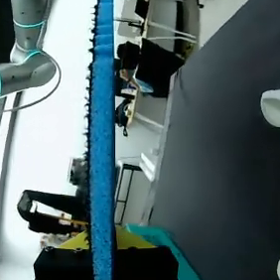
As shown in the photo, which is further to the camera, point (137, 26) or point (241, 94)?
point (137, 26)

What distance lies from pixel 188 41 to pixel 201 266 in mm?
3184

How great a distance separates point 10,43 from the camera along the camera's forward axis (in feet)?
8.45

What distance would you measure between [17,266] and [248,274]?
4.09m

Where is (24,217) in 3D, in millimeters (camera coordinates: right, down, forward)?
(-1281, 876, 1991)

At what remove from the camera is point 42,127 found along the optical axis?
116.53 inches

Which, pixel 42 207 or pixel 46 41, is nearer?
pixel 42 207

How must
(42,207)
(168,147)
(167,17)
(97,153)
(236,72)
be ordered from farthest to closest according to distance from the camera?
(167,17)
(42,207)
(168,147)
(236,72)
(97,153)

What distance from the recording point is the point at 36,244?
291.5 centimetres

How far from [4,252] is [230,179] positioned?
13.279 feet

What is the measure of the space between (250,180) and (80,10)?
12.382 feet

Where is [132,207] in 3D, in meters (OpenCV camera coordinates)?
(-0.098, 1.054, 3.146)

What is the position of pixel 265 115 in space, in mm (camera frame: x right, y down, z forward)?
(106, -21, 152)

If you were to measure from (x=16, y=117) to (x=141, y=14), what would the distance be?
2555 mm

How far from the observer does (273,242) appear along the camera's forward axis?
0.804 feet

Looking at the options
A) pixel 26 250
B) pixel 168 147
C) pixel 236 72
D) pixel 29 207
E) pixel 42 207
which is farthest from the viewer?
pixel 26 250

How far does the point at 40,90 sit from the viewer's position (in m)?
2.95

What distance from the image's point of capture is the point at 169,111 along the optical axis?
0.98 metres

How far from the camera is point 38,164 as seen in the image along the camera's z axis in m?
2.94

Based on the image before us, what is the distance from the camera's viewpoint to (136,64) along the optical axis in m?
1.93

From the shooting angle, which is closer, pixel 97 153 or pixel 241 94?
pixel 97 153

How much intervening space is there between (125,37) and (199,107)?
9.985 feet

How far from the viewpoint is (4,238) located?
2824 mm
